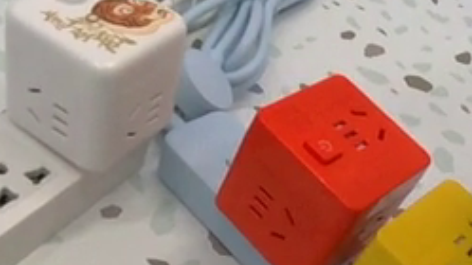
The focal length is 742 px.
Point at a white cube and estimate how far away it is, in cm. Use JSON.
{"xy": [95, 68], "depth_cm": 27.8}
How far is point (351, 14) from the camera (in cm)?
52.7
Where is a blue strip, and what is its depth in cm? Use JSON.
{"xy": [197, 163], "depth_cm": 35.1}
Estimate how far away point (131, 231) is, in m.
0.349
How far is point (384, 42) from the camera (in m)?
0.518
